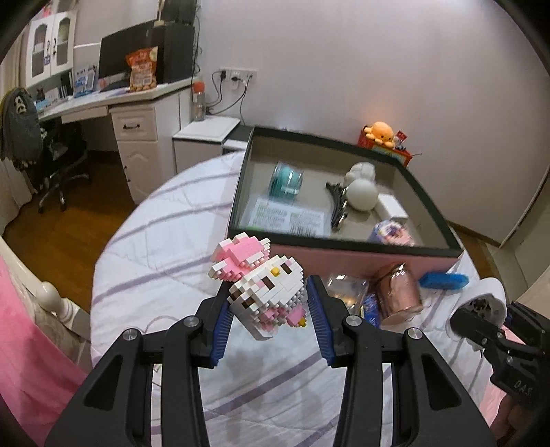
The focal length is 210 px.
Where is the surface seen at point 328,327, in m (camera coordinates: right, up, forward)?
(0.023, -0.041, 0.076)

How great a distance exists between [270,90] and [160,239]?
1.282 meters

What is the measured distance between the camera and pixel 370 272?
0.634ft

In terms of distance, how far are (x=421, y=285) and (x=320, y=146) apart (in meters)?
0.269

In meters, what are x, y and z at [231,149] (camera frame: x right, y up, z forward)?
(-0.207, 0.412, 1.068)

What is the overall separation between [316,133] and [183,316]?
1398 mm

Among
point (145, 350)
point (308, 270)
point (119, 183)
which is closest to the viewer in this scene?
point (145, 350)

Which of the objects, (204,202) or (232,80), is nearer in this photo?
(204,202)

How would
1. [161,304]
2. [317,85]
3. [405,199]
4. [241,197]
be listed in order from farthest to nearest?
1. [317,85]
2. [405,199]
3. [241,197]
4. [161,304]

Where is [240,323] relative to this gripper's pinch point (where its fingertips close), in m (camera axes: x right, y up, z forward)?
(-0.025, -0.045, 0.030)

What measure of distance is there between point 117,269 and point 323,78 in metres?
1.372

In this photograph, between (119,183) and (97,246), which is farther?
(119,183)

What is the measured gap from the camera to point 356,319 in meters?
0.077

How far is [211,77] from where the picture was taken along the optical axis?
1086 mm

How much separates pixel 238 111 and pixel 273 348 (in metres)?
1.420

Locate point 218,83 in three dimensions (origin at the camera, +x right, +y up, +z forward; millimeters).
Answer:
(-335, 925, 1115)

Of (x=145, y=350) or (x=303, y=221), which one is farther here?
(x=303, y=221)

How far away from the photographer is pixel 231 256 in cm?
10.3

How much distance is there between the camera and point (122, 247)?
0.187m

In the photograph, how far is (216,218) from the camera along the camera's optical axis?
239 mm

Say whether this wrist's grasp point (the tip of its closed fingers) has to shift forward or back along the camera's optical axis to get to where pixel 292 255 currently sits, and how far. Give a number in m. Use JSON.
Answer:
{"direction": "forward", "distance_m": 0.045}

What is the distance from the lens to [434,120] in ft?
3.383

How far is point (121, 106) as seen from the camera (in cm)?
73.4

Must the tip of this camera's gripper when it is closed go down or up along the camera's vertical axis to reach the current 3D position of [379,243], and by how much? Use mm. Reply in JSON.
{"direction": "up", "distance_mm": 19}

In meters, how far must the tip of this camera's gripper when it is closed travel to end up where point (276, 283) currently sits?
0.034

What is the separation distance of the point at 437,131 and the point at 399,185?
54.87 inches

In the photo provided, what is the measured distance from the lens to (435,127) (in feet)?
3.490
